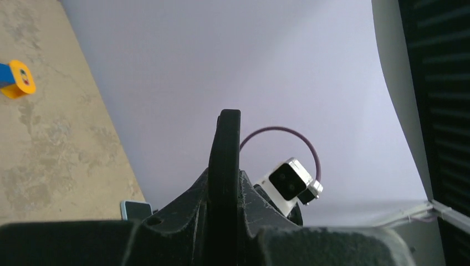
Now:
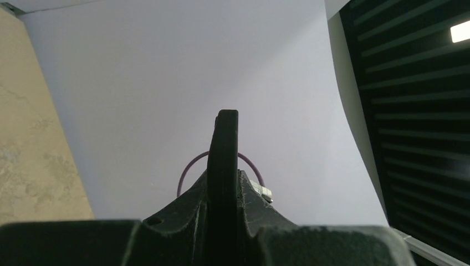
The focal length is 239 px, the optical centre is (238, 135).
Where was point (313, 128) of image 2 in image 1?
[347, 95]
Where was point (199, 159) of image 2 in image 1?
hidden
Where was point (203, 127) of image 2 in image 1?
[231, 97]
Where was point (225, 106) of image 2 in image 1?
[253, 74]
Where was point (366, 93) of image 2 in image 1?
[416, 52]
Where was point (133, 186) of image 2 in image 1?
[169, 154]
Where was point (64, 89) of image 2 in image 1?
[102, 65]
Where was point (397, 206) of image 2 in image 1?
[443, 176]
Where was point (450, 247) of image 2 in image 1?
out of view
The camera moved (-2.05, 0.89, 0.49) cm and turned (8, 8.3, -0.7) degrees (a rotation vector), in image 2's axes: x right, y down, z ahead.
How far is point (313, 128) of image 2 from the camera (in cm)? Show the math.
Same point in image 1: (347, 95)
Lens distortion: small
Without the rotation = (347, 95) rotated by (-8, -8.3, 0.7) degrees = (307, 131)
Parallax in x = 307 - 313 = -6 px, too small to triangulate
Depth: about 85.9 cm
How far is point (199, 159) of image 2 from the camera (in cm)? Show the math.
Same point in image 1: hidden, so can't triangulate
Depth: about 76.2 cm
